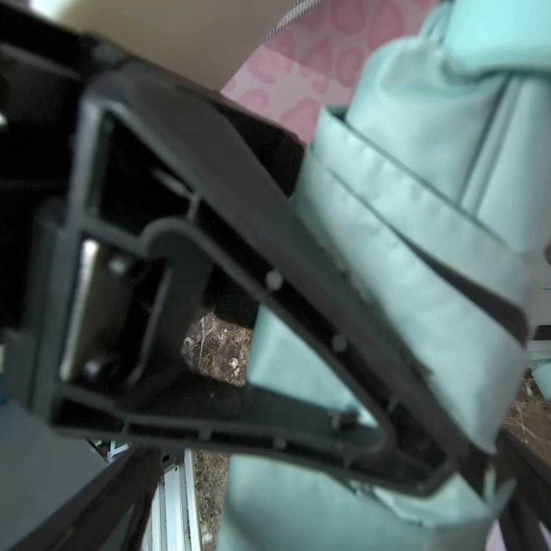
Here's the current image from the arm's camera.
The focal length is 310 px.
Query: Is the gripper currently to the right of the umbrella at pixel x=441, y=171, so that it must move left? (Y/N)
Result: N
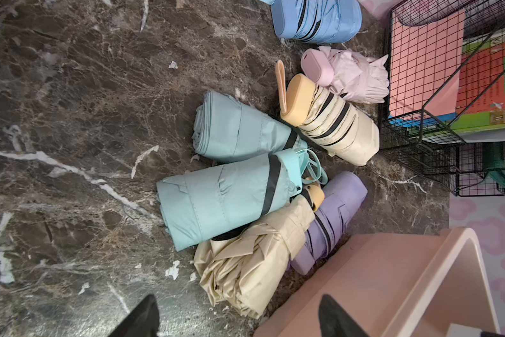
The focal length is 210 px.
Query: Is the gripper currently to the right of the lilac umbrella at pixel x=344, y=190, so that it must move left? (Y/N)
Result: N
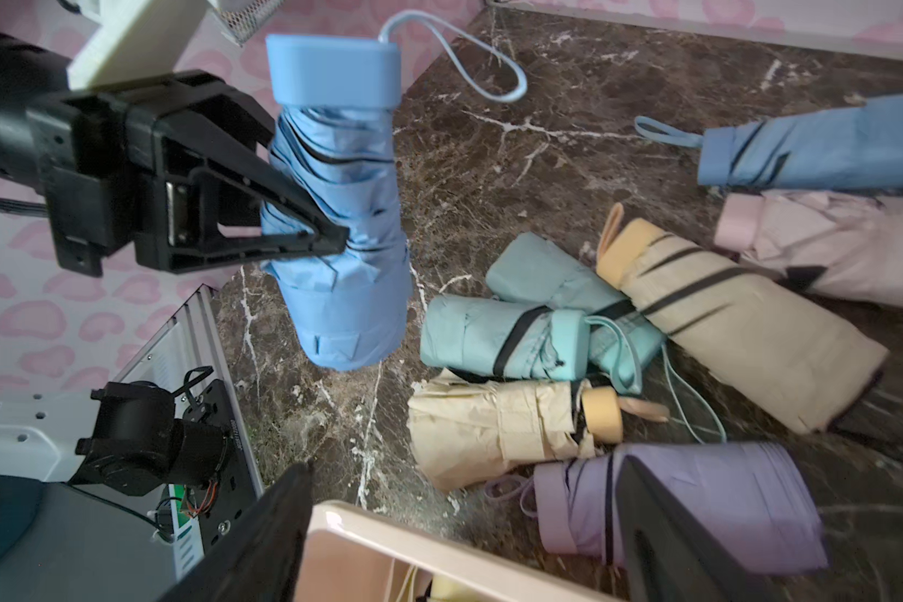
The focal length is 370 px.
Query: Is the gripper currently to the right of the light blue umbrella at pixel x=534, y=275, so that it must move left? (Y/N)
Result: N
